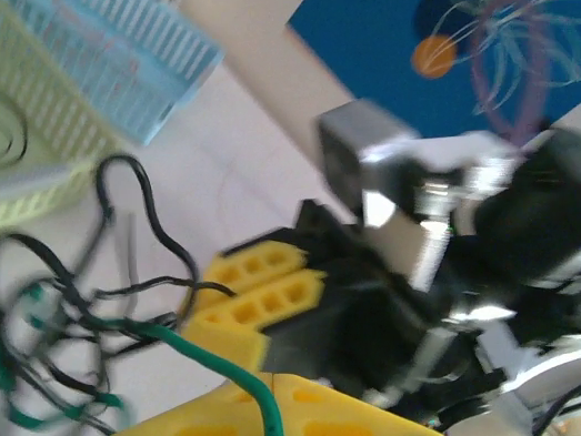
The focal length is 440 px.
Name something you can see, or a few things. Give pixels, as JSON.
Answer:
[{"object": "green cable", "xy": [211, 356]}]

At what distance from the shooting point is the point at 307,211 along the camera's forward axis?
0.232 meters

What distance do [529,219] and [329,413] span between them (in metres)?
0.173

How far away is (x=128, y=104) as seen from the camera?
0.493m

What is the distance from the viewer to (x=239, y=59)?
0.839m

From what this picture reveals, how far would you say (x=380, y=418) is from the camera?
71mm

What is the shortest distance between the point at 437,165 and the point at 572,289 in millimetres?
159

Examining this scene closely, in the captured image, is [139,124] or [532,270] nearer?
[532,270]

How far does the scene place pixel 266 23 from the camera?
0.797 metres

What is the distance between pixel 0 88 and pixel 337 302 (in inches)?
17.16

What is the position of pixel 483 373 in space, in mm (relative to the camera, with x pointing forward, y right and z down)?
(420, 184, 149)

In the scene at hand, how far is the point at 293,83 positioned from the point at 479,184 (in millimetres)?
677

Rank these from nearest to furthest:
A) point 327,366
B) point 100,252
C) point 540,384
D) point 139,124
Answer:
point 327,366 → point 100,252 → point 139,124 → point 540,384

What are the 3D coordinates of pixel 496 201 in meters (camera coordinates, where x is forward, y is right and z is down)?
(0.220, 0.101, -0.008)

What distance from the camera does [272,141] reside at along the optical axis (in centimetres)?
75.4

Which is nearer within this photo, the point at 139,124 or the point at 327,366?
the point at 327,366

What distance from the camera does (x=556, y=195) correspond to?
19.7cm

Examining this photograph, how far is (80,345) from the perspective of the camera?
33.8cm
